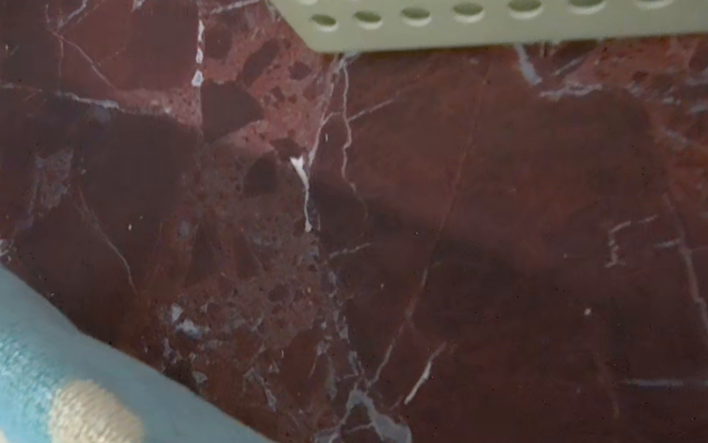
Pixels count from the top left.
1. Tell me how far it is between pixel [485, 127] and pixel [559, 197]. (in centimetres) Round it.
Approximately 3 cm.
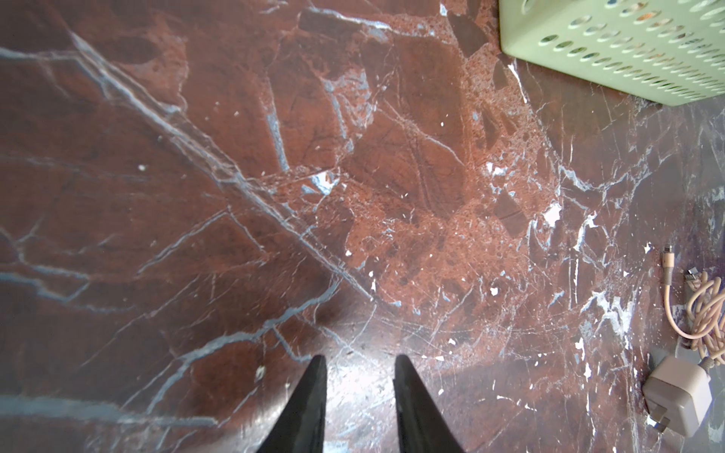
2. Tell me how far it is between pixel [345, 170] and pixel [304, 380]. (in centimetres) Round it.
Approximately 8 cm.
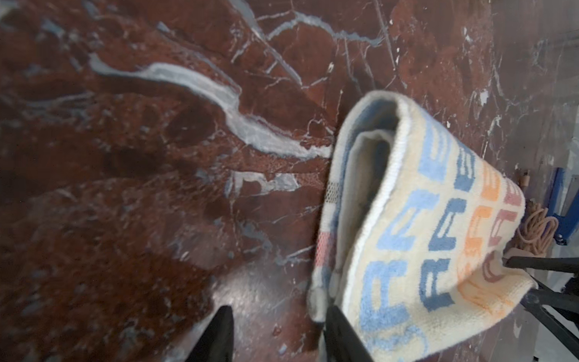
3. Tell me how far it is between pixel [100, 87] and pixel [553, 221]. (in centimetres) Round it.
Approximately 57 cm.
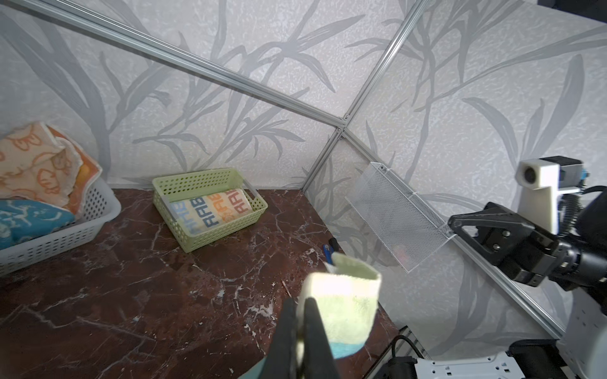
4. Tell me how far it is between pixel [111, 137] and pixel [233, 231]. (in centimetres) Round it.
Approximately 40 cm.
